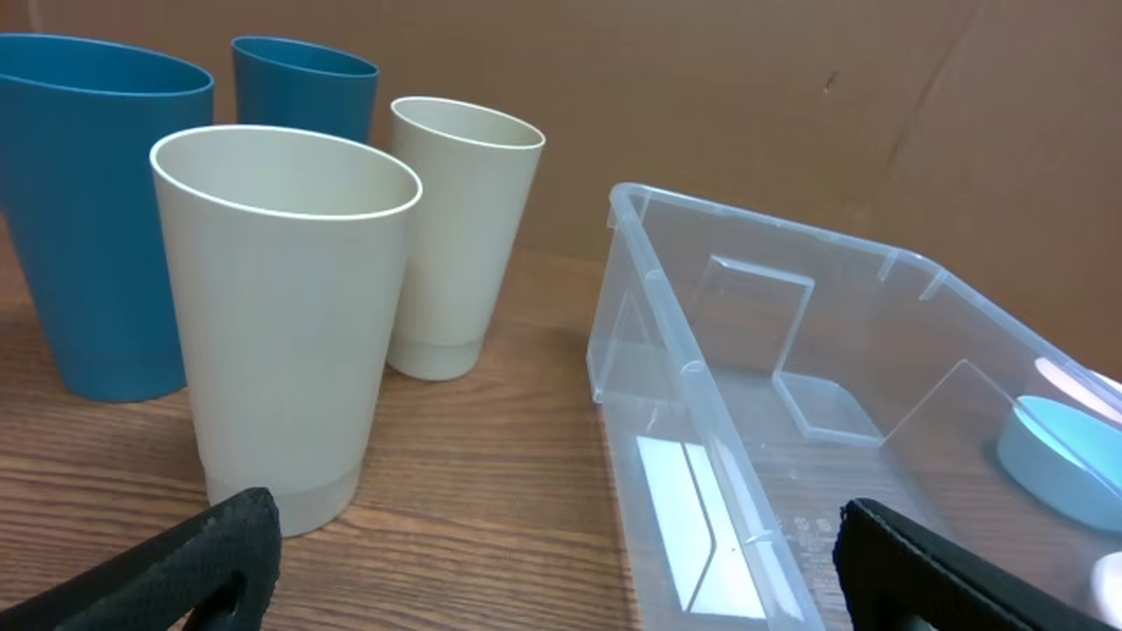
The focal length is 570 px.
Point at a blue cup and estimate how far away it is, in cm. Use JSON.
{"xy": [99, 97], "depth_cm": 22.1}
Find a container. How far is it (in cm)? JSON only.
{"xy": [812, 374], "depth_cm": 49.0}
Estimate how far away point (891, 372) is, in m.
0.45
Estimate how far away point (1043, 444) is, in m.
0.34
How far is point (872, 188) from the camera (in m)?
0.60
